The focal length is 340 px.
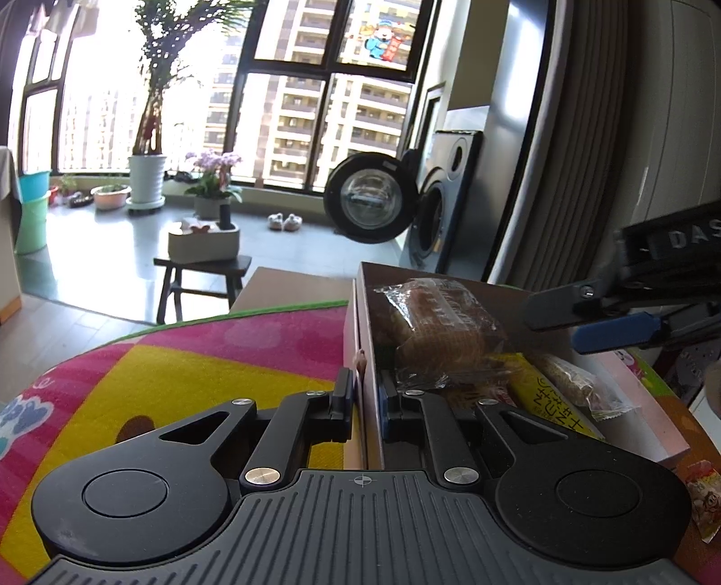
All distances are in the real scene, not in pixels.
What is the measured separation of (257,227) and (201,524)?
2311mm

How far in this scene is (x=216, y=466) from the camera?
6.3cm

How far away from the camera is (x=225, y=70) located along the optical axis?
203.8cm

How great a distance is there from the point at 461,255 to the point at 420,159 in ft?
3.647

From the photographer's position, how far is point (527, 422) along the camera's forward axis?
3.02 inches

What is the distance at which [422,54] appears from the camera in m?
1.981

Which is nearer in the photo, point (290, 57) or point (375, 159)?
point (375, 159)

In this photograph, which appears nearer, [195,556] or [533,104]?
[195,556]

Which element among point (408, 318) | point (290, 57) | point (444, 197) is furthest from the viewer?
point (290, 57)

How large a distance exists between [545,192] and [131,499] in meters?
0.966

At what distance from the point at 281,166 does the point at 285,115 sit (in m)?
0.419

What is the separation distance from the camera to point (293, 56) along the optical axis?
2052 millimetres

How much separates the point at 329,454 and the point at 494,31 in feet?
6.784

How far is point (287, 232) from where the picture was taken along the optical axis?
7.204 ft

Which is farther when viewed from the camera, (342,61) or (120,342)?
(342,61)

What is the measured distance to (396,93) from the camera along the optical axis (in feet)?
7.236

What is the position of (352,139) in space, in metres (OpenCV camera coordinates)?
(-0.062, -1.205, 2.391)

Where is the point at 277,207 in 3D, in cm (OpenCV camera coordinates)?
(-64.0, -69.0, 251.1)

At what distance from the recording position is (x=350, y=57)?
6.757 ft

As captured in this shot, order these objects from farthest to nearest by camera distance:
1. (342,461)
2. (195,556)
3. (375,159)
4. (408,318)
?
(375,159) → (408,318) → (342,461) → (195,556)

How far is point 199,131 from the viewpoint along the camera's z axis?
87.75 inches

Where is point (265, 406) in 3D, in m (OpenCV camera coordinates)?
(-0.057, 0.067, 0.192)

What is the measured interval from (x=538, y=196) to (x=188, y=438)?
0.934 metres
